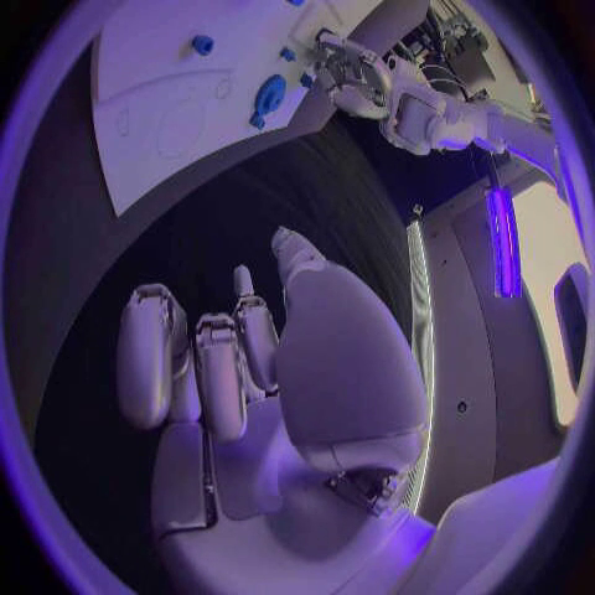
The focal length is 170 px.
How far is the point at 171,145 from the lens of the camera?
0.127 meters

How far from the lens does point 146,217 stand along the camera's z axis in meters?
0.171

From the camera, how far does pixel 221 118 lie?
0.162m

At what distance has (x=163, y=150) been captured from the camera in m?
0.121

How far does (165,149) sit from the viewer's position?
12.3cm

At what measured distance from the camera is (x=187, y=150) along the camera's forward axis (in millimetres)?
156

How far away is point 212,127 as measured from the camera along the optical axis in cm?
16.2

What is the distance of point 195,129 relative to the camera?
0.460ft
